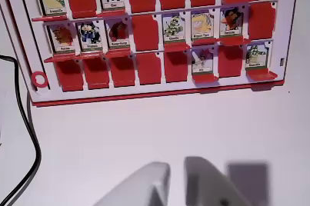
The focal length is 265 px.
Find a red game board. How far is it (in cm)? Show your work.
Pixel: (152, 31)
Opposite edges: (9, 33), (290, 33)
Apparent size = 290 − 9 = 281 px
True size ≈ 30.4 cm
Depth = focal length × true size / apparent size = 265 × 30.4 / 281 = 28.7 cm
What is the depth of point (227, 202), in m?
0.098
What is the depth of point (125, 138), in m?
0.318
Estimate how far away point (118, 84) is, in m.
0.318
